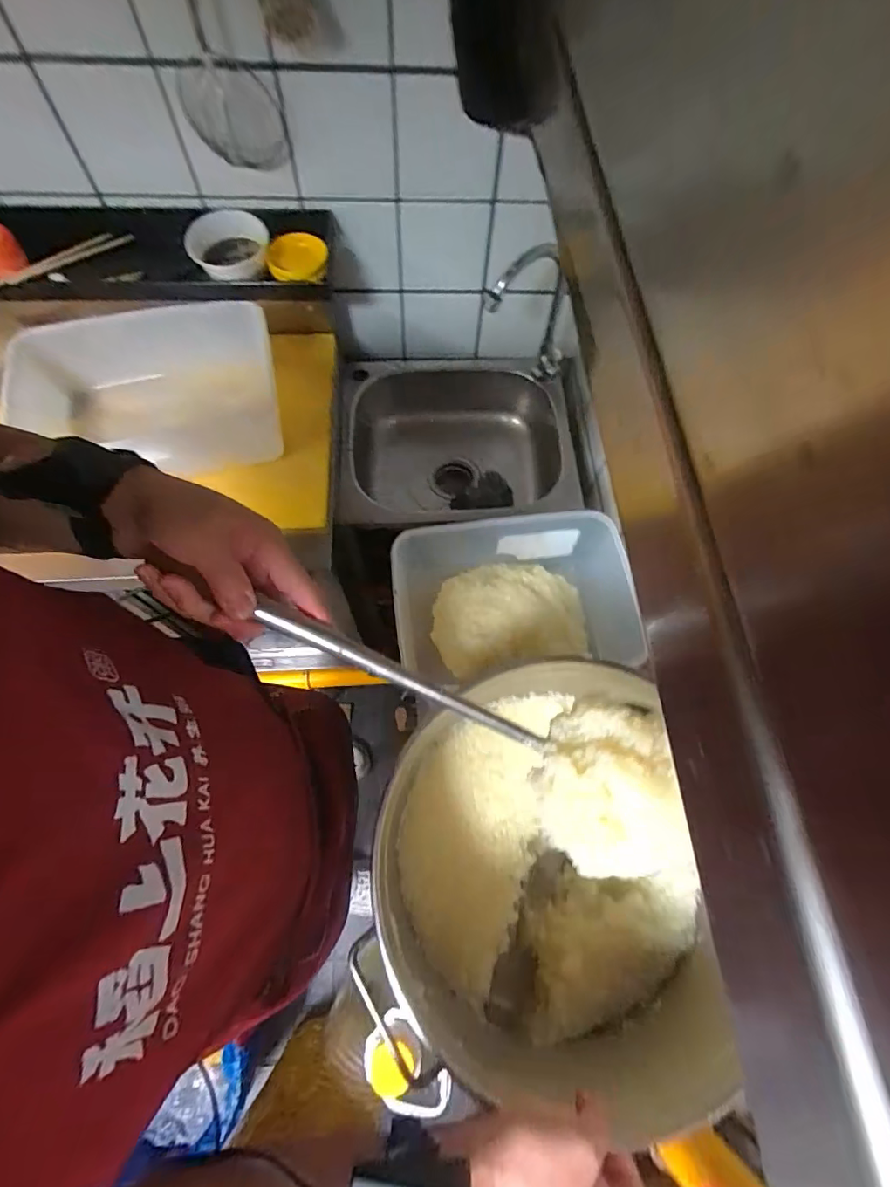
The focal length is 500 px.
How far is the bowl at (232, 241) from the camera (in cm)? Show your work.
Edge pixels: (183, 244), (269, 244)
Real span ≈ 13.0 cm
Apparent span = 269 - 183 = 86 px
Depth = focal length * real span / apparent span = 500 * 13.0 / 86 = 75.6 cm
